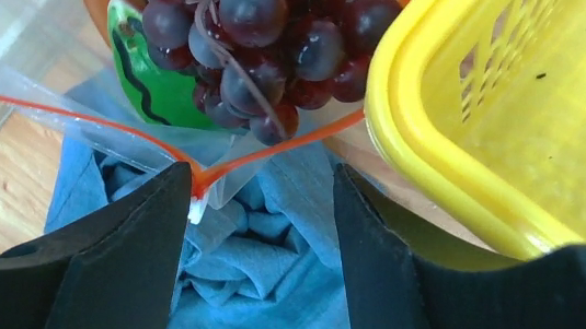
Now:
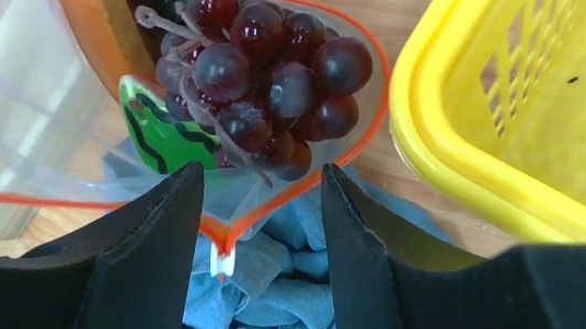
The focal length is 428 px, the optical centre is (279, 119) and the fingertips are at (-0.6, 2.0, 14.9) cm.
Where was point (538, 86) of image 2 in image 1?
[507, 78]
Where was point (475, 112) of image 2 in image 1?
[446, 96]
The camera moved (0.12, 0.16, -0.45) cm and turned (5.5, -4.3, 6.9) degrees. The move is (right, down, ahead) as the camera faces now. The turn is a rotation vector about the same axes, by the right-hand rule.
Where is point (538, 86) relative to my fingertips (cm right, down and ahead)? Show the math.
In image 1: (507, 78)
Lens distortion: small
With the camera's turn undone = (507, 78) rotated by (-5.5, 4.3, -6.9) degrees = (544, 88)
Disparity in x = 544 − 538 = 6 px, too small to triangulate
Depth by eye ≈ 29.0 cm
Right of the camera ≈ 17.8 cm
Down from the camera ≈ -2.3 cm
Offset = (right, down, depth) − fingertips = (17.8, -2.3, 29.0) − (-0.6, 2.0, 14.9) = (18.4, -4.3, 14.1) cm
Between the fingers? no
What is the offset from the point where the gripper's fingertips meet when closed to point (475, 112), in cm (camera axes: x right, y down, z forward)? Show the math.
In image 1: (446, 96)
Lens distortion: small
With the camera's turn undone = (446, 96) rotated by (-5.5, 4.3, -6.9) degrees = (482, 114)
Disparity in x = 482 − 475 = 7 px, too small to triangulate
Depth by eye ≈ 15.2 cm
Right of the camera = (x − centre x) × depth ÷ focal length = (475 − 279) × 15.2 ÷ 428 = 7.0 cm
Down from the camera = (y − centre y) × depth ÷ focal length = (112 − 119) × 15.2 ÷ 428 = -0.2 cm
Offset = (right, down, depth) − fingertips = (7.0, -0.2, 15.2) − (-0.6, 2.0, 14.9) = (7.6, -2.2, 0.3) cm
Between the fingers? no
